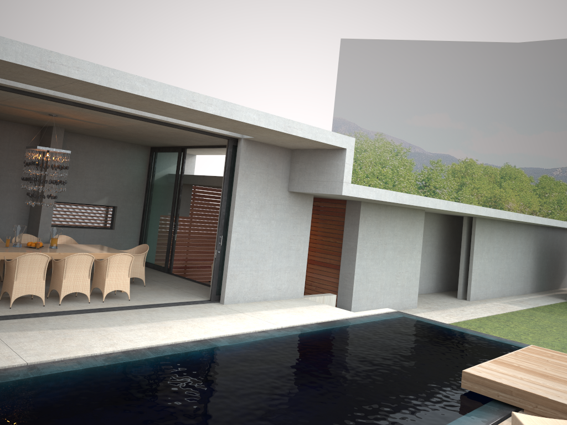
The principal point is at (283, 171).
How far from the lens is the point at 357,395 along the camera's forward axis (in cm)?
546

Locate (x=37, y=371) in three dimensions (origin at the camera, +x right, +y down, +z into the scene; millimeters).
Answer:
(-2619, 2130, 5218)

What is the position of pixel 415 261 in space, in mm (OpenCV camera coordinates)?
(3909, 2677, 14545)

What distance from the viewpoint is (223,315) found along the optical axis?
861cm

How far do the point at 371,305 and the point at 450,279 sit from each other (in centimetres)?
779

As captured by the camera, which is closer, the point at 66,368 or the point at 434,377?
the point at 66,368

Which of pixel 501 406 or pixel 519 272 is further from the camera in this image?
pixel 519 272

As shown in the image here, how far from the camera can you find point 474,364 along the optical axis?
7.16m

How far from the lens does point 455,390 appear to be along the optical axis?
5.98 metres

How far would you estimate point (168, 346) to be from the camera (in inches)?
258

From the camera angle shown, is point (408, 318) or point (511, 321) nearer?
point (408, 318)

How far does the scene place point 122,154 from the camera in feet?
42.8

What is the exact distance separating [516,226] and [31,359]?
762 inches

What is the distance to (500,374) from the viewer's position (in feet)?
19.6

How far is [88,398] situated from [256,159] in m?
5.96

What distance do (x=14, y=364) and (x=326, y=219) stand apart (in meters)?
9.31

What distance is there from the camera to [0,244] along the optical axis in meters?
8.92

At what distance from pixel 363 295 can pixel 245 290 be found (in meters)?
4.15

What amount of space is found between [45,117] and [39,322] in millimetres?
4436

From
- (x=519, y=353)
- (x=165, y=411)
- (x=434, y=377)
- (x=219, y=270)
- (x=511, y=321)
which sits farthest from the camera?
(x=511, y=321)

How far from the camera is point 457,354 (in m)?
7.66

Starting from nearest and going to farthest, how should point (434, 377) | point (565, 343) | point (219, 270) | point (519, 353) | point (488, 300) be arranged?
point (434, 377), point (519, 353), point (219, 270), point (565, 343), point (488, 300)

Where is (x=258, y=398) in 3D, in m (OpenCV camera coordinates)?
(-0.26, 2.37, 5.10)
